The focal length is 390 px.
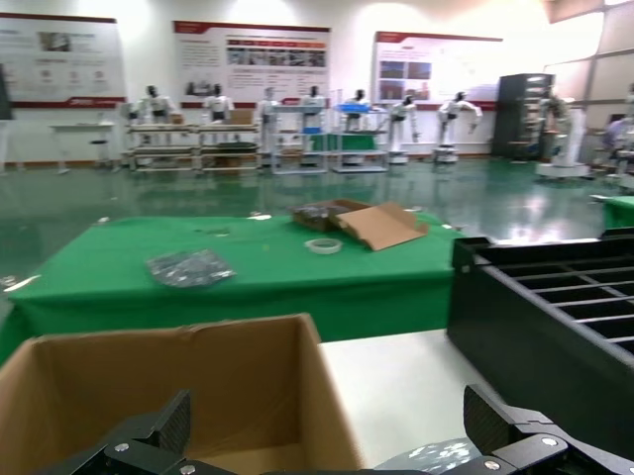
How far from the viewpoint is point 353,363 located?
1.804ft

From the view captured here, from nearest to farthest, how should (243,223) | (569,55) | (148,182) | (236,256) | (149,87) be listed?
1. (236,256)
2. (243,223)
3. (148,182)
4. (149,87)
5. (569,55)

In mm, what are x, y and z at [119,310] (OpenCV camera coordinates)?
(-402, 154, 797)

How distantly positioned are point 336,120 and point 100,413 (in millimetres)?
6876

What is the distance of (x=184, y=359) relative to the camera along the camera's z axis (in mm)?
357

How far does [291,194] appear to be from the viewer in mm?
5099

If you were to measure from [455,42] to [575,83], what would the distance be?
90.82 inches

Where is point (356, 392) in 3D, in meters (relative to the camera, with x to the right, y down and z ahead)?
(0.053, 0.200, 0.495)

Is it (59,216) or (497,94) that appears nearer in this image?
(59,216)

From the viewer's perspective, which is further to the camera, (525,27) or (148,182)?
(525,27)

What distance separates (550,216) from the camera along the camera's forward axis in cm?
409.1

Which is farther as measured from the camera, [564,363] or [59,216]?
[59,216]

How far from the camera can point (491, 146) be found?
789.9 centimetres

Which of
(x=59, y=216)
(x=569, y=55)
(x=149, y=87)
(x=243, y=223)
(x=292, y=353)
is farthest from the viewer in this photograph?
(x=569, y=55)

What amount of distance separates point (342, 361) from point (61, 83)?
23.698 feet

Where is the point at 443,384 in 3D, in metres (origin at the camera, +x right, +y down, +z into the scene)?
(0.170, 0.197, 0.511)

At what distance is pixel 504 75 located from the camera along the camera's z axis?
7611 mm

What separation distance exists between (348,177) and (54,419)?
6.019m

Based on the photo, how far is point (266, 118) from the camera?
21.945 feet

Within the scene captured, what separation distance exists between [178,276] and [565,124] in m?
6.384

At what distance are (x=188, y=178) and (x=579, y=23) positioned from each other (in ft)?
24.313

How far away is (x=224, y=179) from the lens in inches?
234.69

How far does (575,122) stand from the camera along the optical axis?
17.997 ft
